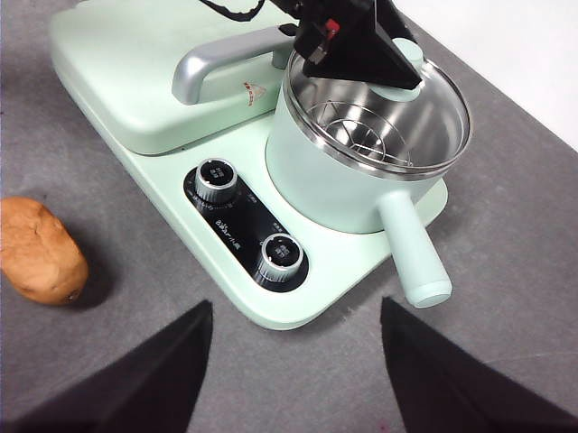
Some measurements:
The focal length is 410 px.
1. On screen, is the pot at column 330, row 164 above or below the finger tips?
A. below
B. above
B
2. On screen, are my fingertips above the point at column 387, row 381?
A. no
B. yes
B
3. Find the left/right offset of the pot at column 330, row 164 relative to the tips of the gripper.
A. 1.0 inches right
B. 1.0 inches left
A
